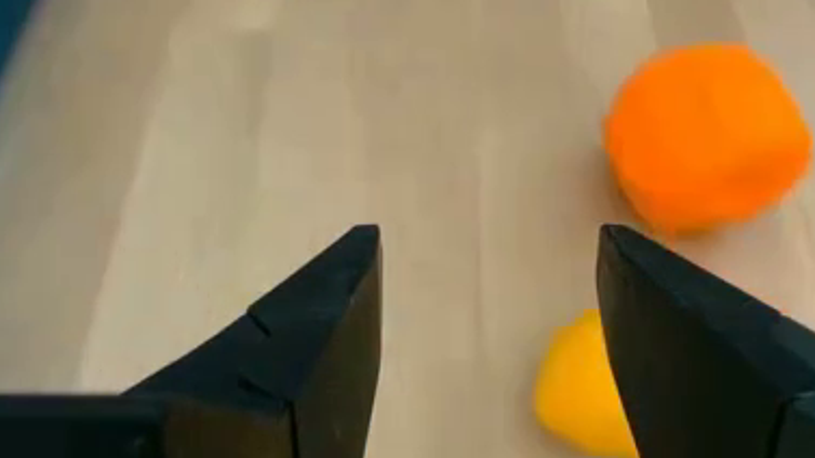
Using clock directions with 12 straight ahead, is the yellow fruit at (580, 415) nearer 3 o'clock or 9 o'clock for someone behind the camera facing the same way? -> 3 o'clock
Suppose a camera move to centre the yellow fruit at (580, 415) is too large. Which side of centre will the yellow fruit at (580, 415) end up on, right or left? -> Left
